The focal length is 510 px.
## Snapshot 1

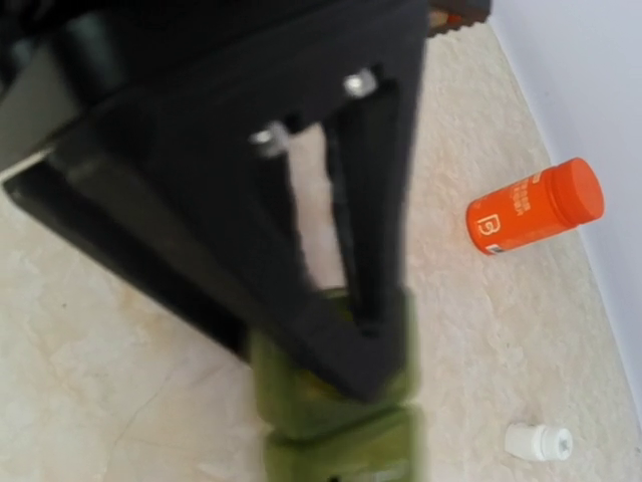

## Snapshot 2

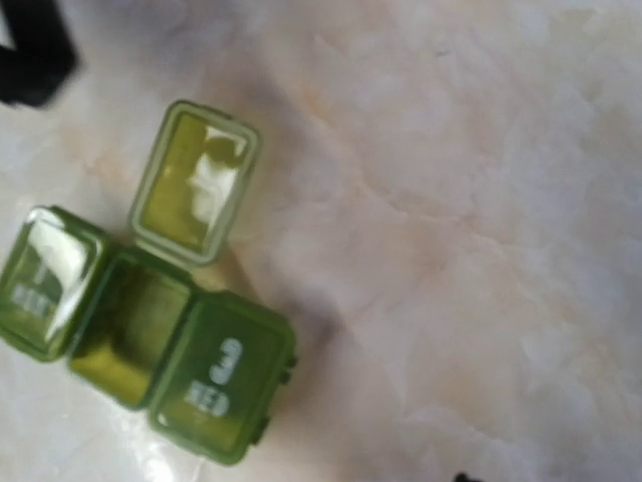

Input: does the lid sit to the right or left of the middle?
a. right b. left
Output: b. left
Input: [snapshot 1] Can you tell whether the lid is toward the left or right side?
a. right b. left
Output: a. right
